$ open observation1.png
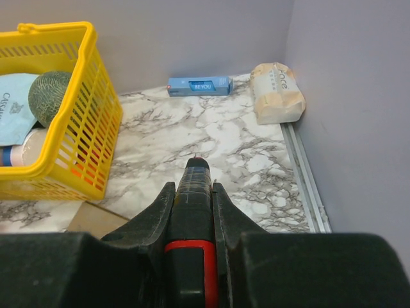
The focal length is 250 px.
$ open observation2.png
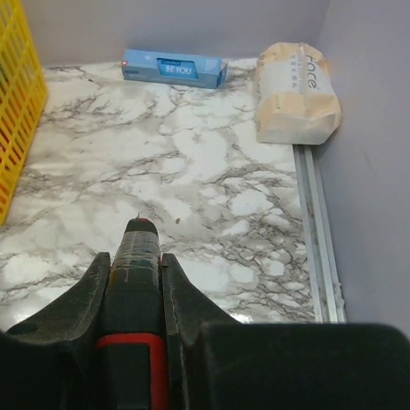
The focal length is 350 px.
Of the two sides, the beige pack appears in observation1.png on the right.
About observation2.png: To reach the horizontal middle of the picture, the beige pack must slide left.
